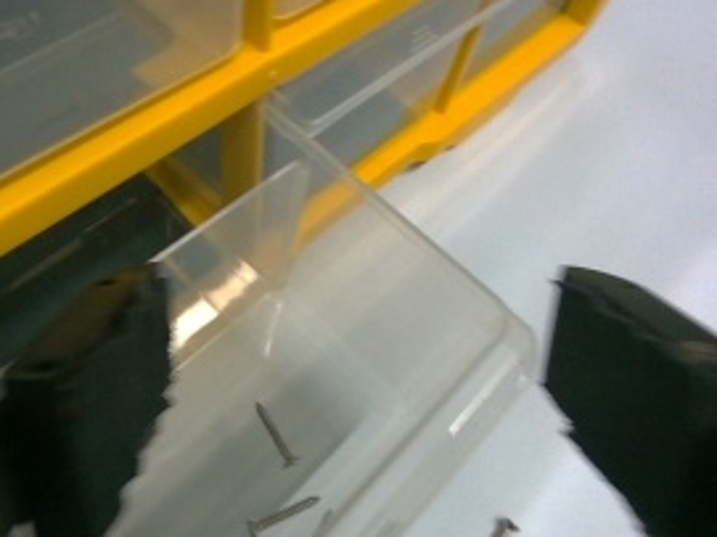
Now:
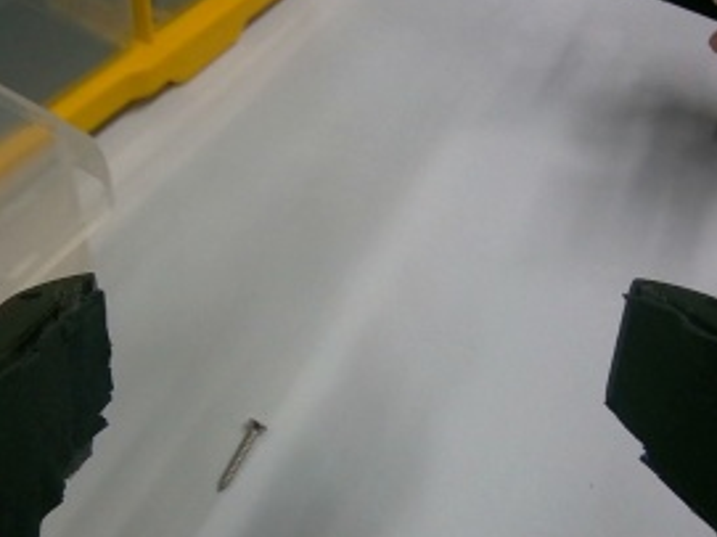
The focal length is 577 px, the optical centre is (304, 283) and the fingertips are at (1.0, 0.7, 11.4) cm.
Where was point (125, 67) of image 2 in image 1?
[419, 137]
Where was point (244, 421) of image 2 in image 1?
[498, 516]
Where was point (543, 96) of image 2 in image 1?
out of view
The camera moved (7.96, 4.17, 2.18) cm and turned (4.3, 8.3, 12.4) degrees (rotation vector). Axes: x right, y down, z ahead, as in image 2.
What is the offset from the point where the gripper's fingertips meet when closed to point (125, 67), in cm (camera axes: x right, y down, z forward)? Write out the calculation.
Match in image 1: (419, 137)
Lens distortion: small
Without the rotation = (419, 137) rotated by (-4.3, -8.3, -12.4) degrees = (305, 172)
Parallax in x = 305 - 125 = 180 px
Pixels from centre = 305 - 304 = 1 px
Depth = (focal length × move right - pixels from centre × move ahead) / parallax = (577 × 7.96 - 1 × 2.18) / 180 = (4592.92 - 2.18) / 180 = 4590.74 / 180 = 25.5 cm
Right of the camera = (x - centre x) × depth / focal length = (125 - 304) × 25.5 / 577 = -7.9 cm
Down from the camera = (y - centre y) × depth / focal length = (67 - 283) × 25.5 / 577 = -9.5 cm
From the fingertips = (right, down, depth) - fingertips = (-7.9, -9.5, 25.5) - (1.0, 0.7, 11.4) = (-8.9, -10.2, 14.1) cm
Between the fingers? no
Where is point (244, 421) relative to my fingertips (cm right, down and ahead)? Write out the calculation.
Match in image 1: (498, 516)
Lens distortion: small
Without the rotation = (498, 516) rotated by (-4.3, -8.3, -12.4) degrees = (462, 518)
Parallax in x = 462 - 244 = 218 px
Pixels from centre = 462 - 304 = 158 px
Depth = (focal length × move right - pixels from centre × move ahead) / parallax = (577 × 7.96 - 158 × 2.18) / 218 = (4592.92 - 344.44) / 218 = 4248.48 / 218 = 19.5 cm
Right of the camera = (x - centre x) × depth / focal length = (244 - 304) × 19.5 / 577 = -2.0 cm
Down from the camera = (y - centre y) × depth / focal length = (421 - 283) × 19.5 / 577 = 4.7 cm
From the fingertips = (right, down, depth) - fingertips = (-2.0, 4.7, 19.5) - (1.0, 0.7, 11.4) = (-3.0, 4.0, 8.1) cm
Between the fingers? no
